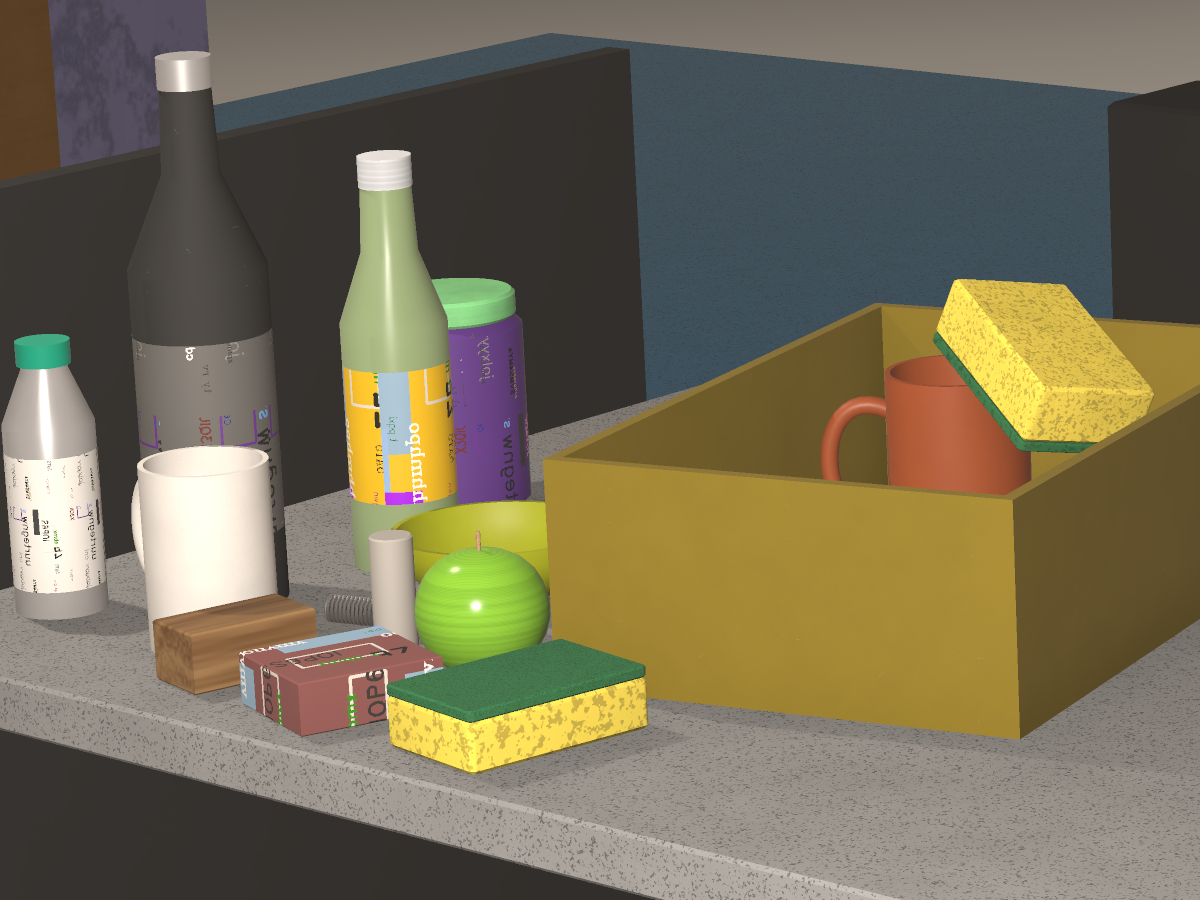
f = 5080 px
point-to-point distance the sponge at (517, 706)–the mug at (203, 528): 0.3 m
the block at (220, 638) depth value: 2.6 m
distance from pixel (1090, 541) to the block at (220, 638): 0.5 m
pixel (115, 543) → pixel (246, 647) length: 0.6 m
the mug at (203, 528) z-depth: 2.7 m
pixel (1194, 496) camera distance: 2.6 m
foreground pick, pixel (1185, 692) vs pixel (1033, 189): Pixel (1185, 692)
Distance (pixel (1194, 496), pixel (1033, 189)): 4.9 m
